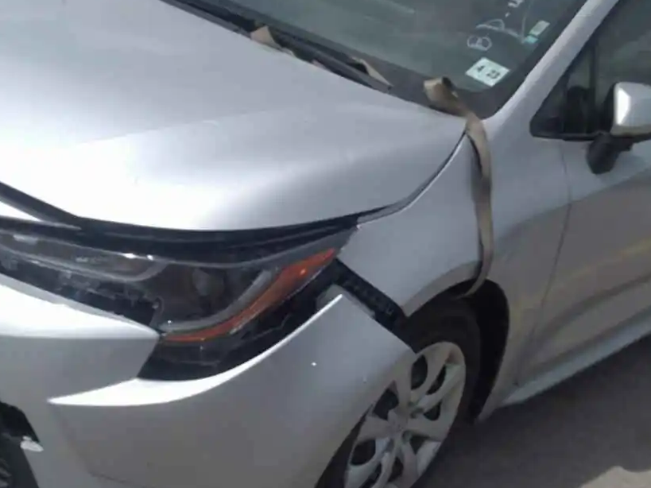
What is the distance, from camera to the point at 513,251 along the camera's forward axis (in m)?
3.52

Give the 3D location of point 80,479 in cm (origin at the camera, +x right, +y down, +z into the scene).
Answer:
(-53, 51, 279)

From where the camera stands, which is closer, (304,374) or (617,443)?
(304,374)

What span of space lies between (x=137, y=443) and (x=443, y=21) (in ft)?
5.80

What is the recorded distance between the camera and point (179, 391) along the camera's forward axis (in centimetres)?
274

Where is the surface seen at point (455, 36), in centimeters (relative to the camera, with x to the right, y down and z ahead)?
(38, -62, 387)

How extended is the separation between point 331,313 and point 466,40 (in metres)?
1.24

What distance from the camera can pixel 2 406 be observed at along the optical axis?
2.74 meters

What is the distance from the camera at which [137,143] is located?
289 centimetres

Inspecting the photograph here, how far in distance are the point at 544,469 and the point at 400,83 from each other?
144 cm

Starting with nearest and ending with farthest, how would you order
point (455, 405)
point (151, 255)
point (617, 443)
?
point (151, 255) → point (455, 405) → point (617, 443)

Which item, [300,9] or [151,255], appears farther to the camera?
[300,9]

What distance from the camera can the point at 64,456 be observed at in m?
2.76

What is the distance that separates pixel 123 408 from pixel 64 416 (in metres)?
0.12

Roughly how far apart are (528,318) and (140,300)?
56.9 inches

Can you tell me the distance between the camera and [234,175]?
2.88 metres

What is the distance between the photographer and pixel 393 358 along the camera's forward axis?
310cm

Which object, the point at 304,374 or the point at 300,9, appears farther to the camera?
the point at 300,9

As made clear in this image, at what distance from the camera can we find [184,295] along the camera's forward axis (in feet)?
9.05

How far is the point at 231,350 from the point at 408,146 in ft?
2.58

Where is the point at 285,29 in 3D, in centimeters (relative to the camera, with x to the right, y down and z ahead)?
(-12, -64, 384)

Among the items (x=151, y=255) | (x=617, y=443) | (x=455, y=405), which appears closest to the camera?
(x=151, y=255)

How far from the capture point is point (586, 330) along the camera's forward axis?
428 cm
